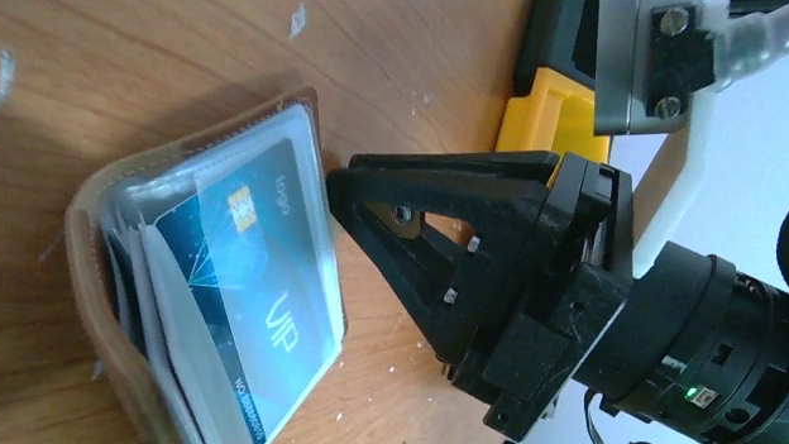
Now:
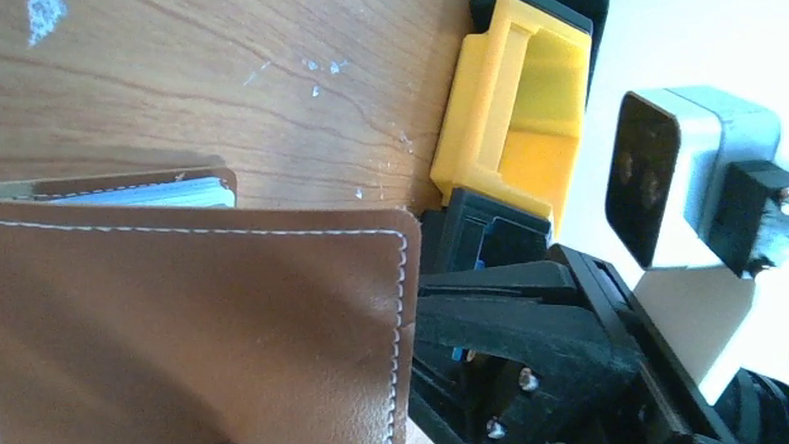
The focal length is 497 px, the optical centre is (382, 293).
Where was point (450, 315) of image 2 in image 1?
moved
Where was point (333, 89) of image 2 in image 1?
[423, 113]
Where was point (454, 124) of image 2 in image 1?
hidden
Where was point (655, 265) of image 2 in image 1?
moved
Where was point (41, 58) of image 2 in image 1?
[292, 47]
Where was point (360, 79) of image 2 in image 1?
[440, 111]
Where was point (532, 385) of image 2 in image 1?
moved
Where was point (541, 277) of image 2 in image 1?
moved
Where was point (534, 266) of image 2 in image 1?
moved
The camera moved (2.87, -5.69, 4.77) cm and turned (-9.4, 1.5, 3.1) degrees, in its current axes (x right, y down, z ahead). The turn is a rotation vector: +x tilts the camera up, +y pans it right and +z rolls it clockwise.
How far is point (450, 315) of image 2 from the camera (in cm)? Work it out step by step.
Same point in image 1: it moved, so can't triangulate
Depth ≈ 14.1 cm
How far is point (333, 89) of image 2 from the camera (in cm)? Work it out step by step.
Same point in image 1: (423, 113)
Lens distortion: small
With the camera's turn undone = (423, 113) rotated by (9.4, -1.5, -3.1) degrees = (400, 13)
Shift in y = 13 − 89 = -76 px
Pixels from centre = 13 − 293 = -280 px
Depth = (focal length × move down − pixels from centre × move ahead) ÷ shift = (497 × (-5.69) − (-280) × 4.77) ÷ (-76) = (-2827.93 − (-1335.6)) ÷ (-76) = -1492.33 ÷ (-76) = 19.6 cm
